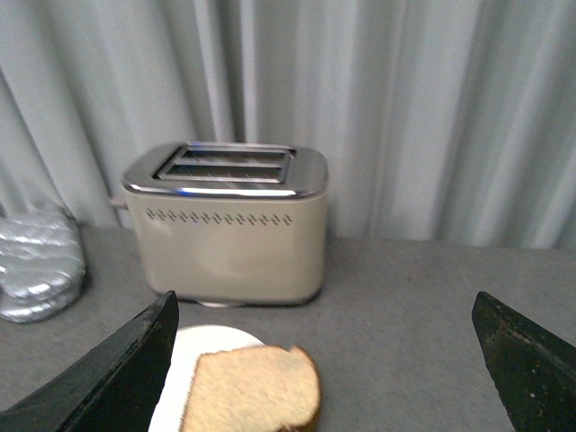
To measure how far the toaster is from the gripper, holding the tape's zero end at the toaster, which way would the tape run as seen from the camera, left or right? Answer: right
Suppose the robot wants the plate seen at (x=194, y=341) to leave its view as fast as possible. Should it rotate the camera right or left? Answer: right
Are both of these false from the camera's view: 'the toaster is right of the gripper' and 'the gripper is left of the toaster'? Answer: yes
